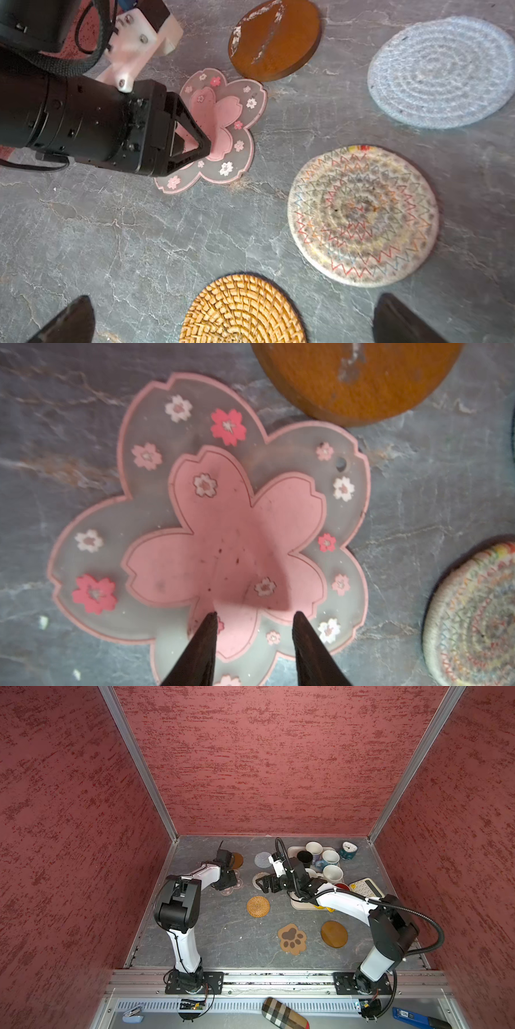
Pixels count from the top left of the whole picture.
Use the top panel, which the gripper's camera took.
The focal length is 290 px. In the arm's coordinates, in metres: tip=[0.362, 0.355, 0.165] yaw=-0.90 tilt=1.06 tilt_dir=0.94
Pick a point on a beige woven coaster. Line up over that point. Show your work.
Beige woven coaster: pixel (363, 214)
Going straight down, the gripper lands at: (311, 322)
Offset right in the picture: about 0.052 m
Offset up in the picture: about 0.067 m
Picture right, in the arm's axes = (cos(yaw), sin(yaw)) = (cos(-0.90), sin(-0.90)) = (0.622, -0.783)
Picture up, in the arm's axes = (-sin(yaw), cos(yaw)) = (0.783, 0.622)
Move = offset right * picture right + offset up * picture up = 0.052 * (0.622, -0.783) + 0.067 * (0.783, 0.622) = (0.085, 0.001) m
New position = tip + move = (0.362, 0.355) + (0.085, 0.001) = (0.447, 0.356) m
Distance to move = sqrt(0.085^2 + 0.001^2) = 0.085 m
Lined up already (within 0.02 m)? 0.085 >= 0.02, so no
